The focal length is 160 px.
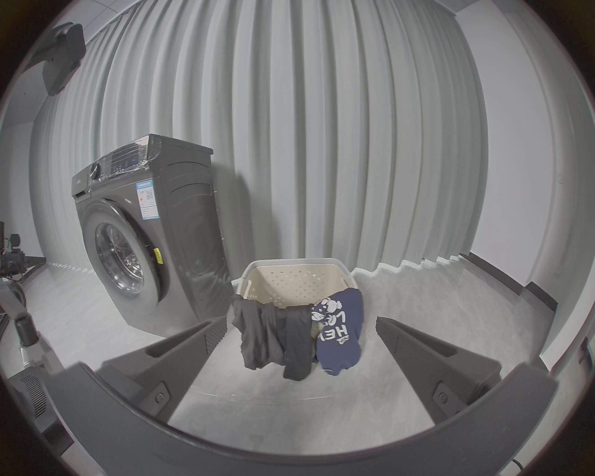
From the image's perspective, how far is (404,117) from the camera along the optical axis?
0.775 meters

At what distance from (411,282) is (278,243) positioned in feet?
3.229

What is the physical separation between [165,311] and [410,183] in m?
1.490

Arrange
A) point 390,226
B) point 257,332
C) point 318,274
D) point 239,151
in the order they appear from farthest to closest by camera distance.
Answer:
point 390,226
point 239,151
point 318,274
point 257,332

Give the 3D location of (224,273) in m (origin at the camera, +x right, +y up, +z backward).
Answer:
(-0.390, -0.188, -0.806)

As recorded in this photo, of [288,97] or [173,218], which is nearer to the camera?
[173,218]

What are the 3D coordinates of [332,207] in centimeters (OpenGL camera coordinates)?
(21.0, 18.5, -96.1)

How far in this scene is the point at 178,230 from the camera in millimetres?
445

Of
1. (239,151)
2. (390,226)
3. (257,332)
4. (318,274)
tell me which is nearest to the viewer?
(257,332)

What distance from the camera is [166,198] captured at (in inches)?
15.18

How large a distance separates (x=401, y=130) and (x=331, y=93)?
51.2cm

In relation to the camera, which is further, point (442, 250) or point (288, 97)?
point (442, 250)

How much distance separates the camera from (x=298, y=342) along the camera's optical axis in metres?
0.421

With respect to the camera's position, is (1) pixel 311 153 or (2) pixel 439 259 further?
(2) pixel 439 259

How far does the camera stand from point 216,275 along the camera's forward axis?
0.710 meters

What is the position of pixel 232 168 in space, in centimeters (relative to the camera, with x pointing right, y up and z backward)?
(-37.8, 40.0, -85.3)

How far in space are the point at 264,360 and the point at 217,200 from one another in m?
0.798

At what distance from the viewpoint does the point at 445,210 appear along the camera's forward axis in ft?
3.273

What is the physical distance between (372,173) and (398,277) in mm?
762

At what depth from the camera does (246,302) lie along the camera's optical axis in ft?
1.354

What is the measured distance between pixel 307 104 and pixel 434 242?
1.388m

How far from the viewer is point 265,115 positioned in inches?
29.93

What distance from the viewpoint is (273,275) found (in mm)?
672
